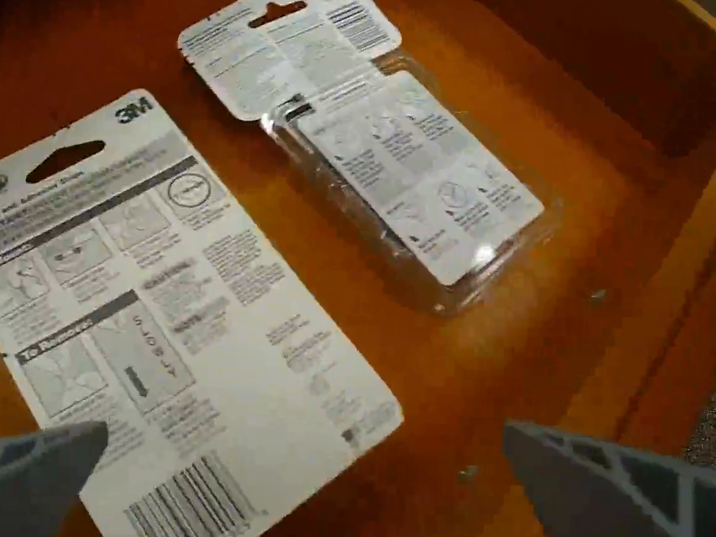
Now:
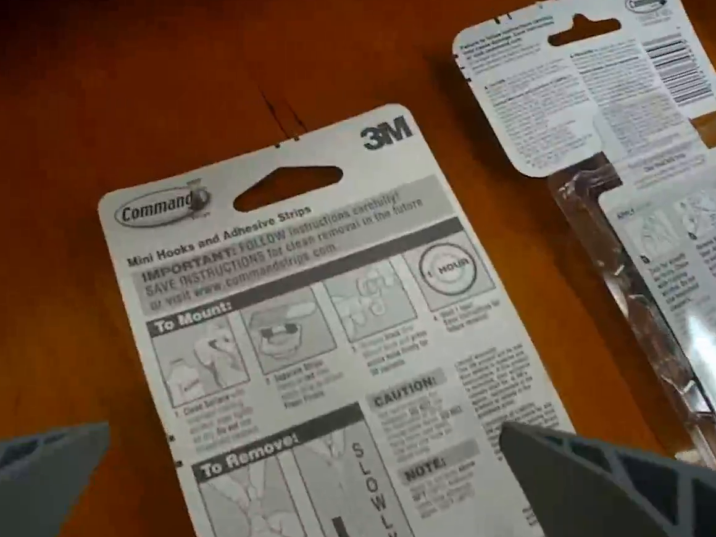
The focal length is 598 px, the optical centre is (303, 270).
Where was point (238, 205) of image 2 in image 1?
[29, 180]
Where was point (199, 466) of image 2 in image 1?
[20, 354]
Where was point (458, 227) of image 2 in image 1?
[193, 162]
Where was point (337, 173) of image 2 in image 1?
[100, 144]
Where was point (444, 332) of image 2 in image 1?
[191, 231]
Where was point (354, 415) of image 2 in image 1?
[131, 298]
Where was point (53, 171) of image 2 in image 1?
out of view
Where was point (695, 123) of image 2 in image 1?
[375, 61]
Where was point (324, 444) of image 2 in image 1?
[112, 321]
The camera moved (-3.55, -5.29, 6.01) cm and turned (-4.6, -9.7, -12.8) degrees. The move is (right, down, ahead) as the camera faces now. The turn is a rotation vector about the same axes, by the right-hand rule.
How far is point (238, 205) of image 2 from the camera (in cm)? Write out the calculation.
Match in image 1: (29, 180)
Lens distortion: too large to triangulate
Depth ≈ 17.2 cm
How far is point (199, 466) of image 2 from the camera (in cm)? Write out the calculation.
Match in image 1: (20, 354)
Lens distortion: too large to triangulate
Depth ≈ 14.1 cm
